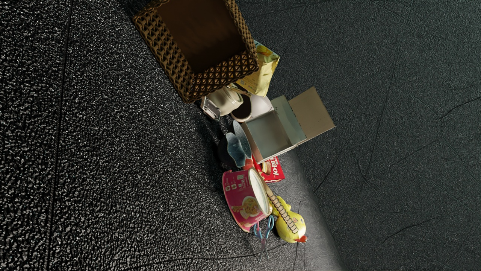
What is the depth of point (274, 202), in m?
1.14
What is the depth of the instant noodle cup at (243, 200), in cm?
97.7
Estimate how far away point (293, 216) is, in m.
1.25
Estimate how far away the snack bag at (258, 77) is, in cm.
112.5
